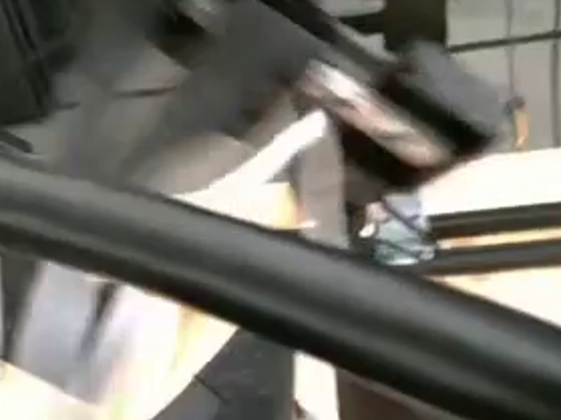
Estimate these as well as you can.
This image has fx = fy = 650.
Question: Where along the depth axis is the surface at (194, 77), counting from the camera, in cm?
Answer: 16.6

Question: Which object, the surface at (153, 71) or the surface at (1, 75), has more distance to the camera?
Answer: surface at (1, 75)

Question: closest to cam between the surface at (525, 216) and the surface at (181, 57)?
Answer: surface at (181, 57)

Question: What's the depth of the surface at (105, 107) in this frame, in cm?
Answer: 15.4

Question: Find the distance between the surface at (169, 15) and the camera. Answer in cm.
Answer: 16.1

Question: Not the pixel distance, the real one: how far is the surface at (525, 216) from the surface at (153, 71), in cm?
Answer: 57.6

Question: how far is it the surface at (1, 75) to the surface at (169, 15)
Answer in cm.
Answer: 282.5

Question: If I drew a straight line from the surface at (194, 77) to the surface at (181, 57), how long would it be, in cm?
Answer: 0.6

